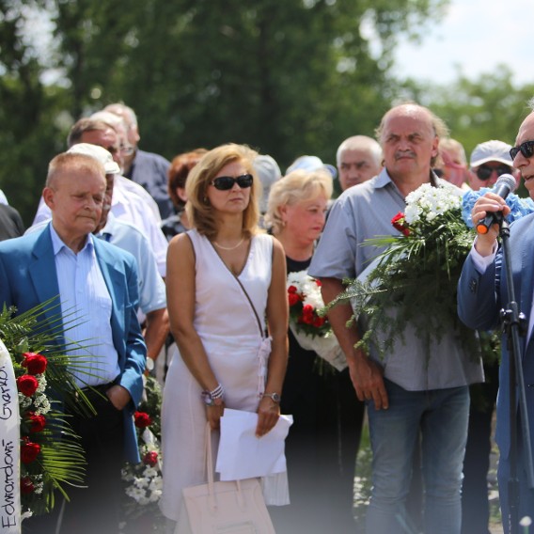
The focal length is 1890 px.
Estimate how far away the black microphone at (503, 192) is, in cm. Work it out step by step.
Opposite edges: (510, 174), (484, 233)
True size across the line of sight ≈ 27.4 cm
Size in the image = √((510 − 484)² + (233 − 174)²) = 64 px
Distance from the camera = focal length × true size ÷ size in the image = 1890 × 27.4 ÷ 64 = 809.2 cm
